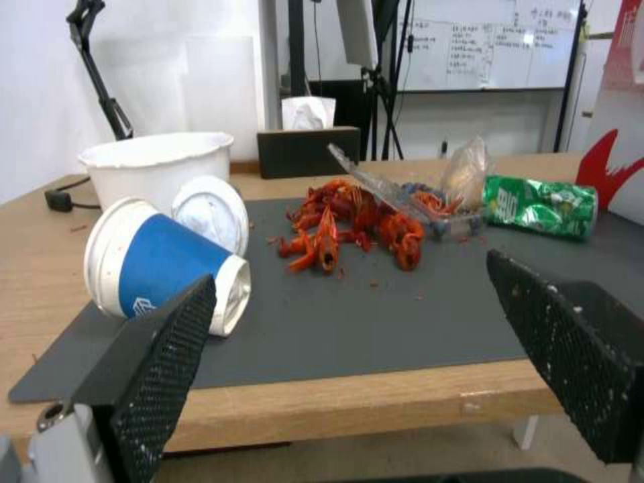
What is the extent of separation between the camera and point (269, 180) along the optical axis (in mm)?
729

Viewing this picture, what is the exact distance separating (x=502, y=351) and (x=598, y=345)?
0.23 metres

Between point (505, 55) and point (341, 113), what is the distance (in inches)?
51.18

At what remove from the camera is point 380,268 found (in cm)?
39.5

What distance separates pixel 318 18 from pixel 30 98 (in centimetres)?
211.4

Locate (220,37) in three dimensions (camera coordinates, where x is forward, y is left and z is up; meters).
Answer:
(0.710, 0.221, 0.341)

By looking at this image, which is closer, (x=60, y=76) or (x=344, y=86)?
(x=60, y=76)

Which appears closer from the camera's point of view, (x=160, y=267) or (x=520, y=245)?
(x=160, y=267)

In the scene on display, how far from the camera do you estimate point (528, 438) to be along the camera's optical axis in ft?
3.58

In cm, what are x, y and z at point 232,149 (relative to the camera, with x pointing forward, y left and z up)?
(77.6, 21.2, 17.1)

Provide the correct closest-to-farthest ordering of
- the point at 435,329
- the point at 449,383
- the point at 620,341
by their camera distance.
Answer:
1. the point at 620,341
2. the point at 449,383
3. the point at 435,329

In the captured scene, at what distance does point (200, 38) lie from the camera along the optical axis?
0.72 metres

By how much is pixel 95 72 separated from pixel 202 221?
1.709ft

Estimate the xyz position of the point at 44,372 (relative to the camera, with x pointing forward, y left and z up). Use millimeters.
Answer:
(268, 230, -80)

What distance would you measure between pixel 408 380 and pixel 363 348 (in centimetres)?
4.5

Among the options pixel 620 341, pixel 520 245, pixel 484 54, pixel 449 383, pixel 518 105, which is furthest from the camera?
pixel 518 105

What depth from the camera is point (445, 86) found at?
2502mm

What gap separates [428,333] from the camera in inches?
11.78

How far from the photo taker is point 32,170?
777 millimetres

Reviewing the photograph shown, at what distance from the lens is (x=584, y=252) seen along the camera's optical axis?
0.42 m

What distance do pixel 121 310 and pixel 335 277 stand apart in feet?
0.71

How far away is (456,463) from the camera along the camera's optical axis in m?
1.07
